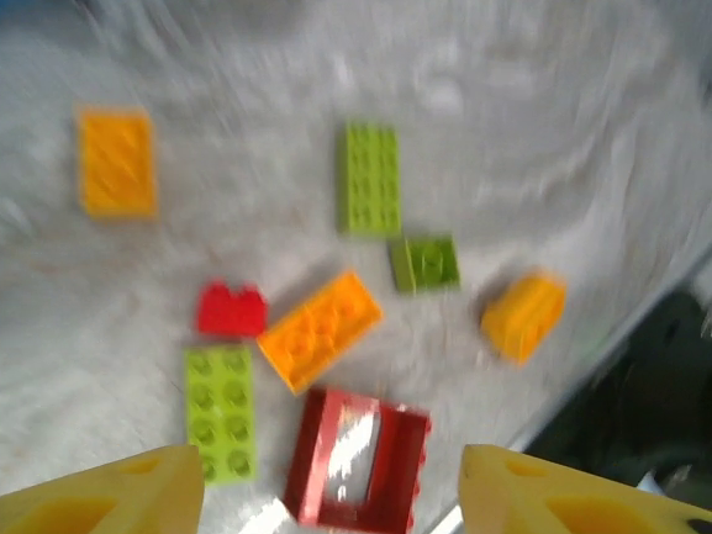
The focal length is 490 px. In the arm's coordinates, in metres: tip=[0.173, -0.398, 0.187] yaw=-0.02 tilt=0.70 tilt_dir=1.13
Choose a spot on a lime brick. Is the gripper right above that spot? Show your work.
Lime brick: at (220, 411)
Spot straight below the gripper: (228, 417)
Gap right in the picture ≈ -0.004 m
Gap up in the picture ≈ 0.003 m
Picture right, in the arm's axes = (cos(yaw), sin(yaw)) = (cos(-0.02), sin(-0.02)) = (1.000, -0.020)
Picture up, in the arm's axes = (-sin(yaw), cos(yaw)) = (0.020, 1.000)
Move = gap right * picture right + gap up * picture up = -0.004 * (1.000, -0.020) + 0.003 * (0.020, 1.000) = (-0.004, 0.003) m
New position = tip + move = (0.173, -0.398) + (-0.004, 0.003) = (0.169, -0.395) m
Distance to move = sqrt((-0.004)^2 + 0.003^2) = 0.005 m
Lined up (within 0.02 m)? 0.005 < 0.02, so yes
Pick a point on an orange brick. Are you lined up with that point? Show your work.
Orange brick: at (317, 329)
Spot straight below the gripper: (228, 417)
Gap right in the picture ≈ 0.044 m
Gap up in the picture ≈ 0.044 m
Picture right, in the arm's axes = (cos(yaw), sin(yaw)) = (cos(-0.02), sin(-0.02)) = (1.000, -0.020)
Picture up, in the arm's axes = (-sin(yaw), cos(yaw)) = (0.020, 1.000)
Move = gap right * picture right + gap up * picture up = 0.044 * (1.000, -0.020) + 0.044 * (0.020, 1.000) = (0.045, 0.043) m
New position = tip + move = (0.173, -0.398) + (0.045, 0.043) = (0.218, -0.355) m
Distance to move = sqrt(0.045^2 + 0.043^2) = 0.062 m
Lined up (within 0.02 m)? 0.062 >= 0.02, so no
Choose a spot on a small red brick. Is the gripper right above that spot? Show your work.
Small red brick: at (232, 308)
Spot straight below the gripper: (228, 417)
Gap right in the picture ≈ -0.002 m
Gap up in the picture ≈ 0.050 m
Picture right, in the arm's axes = (cos(yaw), sin(yaw)) = (cos(-0.02), sin(-0.02)) = (1.000, -0.020)
Picture up, in the arm's axes = (-sin(yaw), cos(yaw)) = (0.020, 1.000)
Move = gap right * picture right + gap up * picture up = -0.002 * (1.000, -0.020) + 0.050 * (0.020, 1.000) = (-0.001, 0.050) m
New position = tip + move = (0.173, -0.398) + (-0.001, 0.050) = (0.172, -0.348) m
Distance to move = sqrt((-0.001)^2 + 0.050^2) = 0.050 m
Lined up (within 0.02 m)? 0.050 >= 0.02, so no
